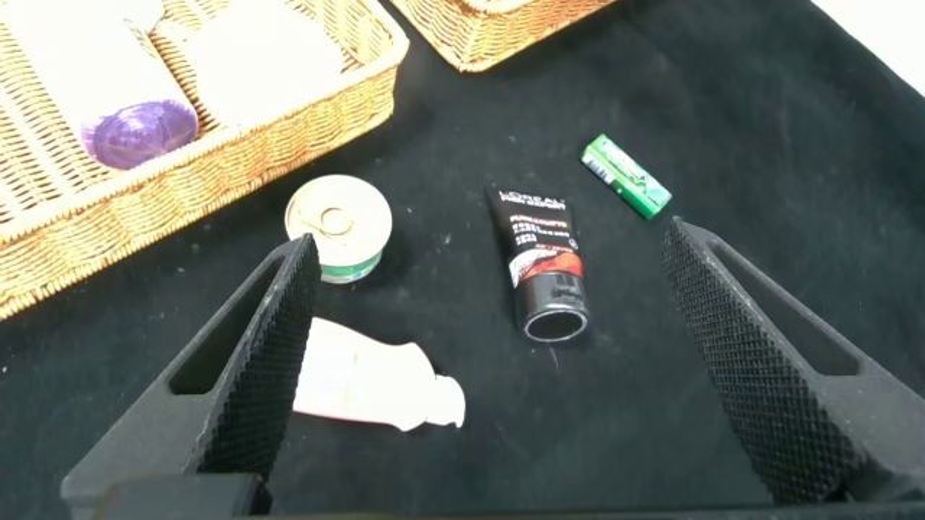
To push the tube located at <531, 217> closer to the bottle located at <370, 382>, which way in the camera image should the gripper shove it, right or left? Answer: left
Ranking the objects by how close they appear to the image's bottom edge, closest first, does the bottle located at <370, 382> rank above the tube? Answer: yes
Reading across the image the way English is read, which one comes earlier, the bottle located at <370, 382> or the tube? Answer: the bottle
